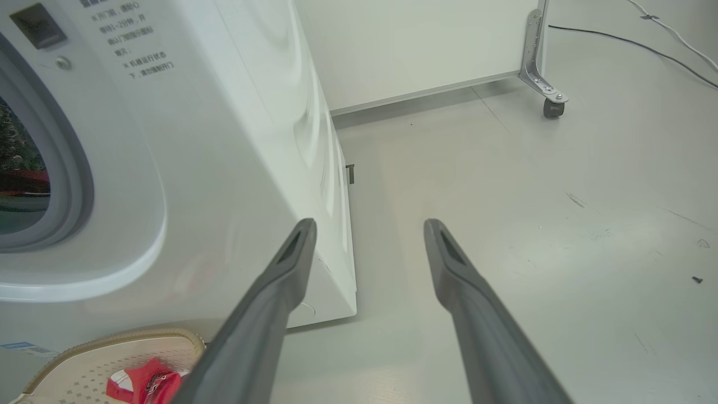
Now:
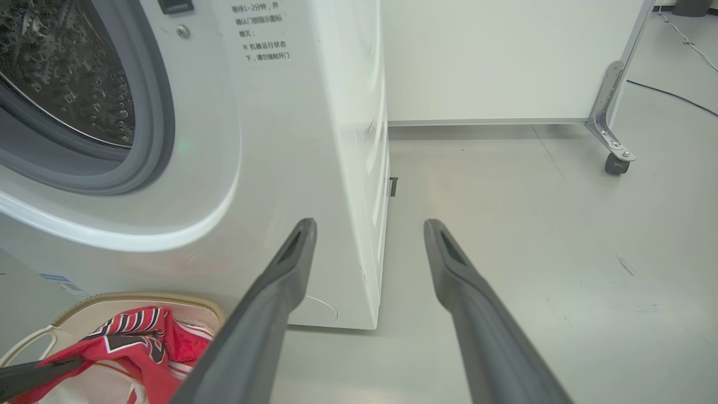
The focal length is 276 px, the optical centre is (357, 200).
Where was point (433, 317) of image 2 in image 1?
[409, 289]
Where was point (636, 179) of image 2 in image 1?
[574, 119]
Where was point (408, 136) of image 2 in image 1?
[357, 121]
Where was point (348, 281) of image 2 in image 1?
[314, 276]
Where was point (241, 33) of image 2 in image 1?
[117, 53]
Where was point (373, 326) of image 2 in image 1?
[353, 312]
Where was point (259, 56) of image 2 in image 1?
[143, 71]
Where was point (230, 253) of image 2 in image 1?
[186, 276]
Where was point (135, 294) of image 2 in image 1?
[104, 340]
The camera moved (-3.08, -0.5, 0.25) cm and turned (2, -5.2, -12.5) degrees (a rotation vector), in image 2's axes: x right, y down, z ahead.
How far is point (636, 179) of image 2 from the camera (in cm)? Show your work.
In image 1: (574, 119)
Lens distortion: too large to triangulate
Depth ~ 63.0 cm
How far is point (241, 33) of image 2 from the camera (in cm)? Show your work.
In image 1: (117, 53)
Lens distortion: too large to triangulate
Depth ~ 15.4 cm
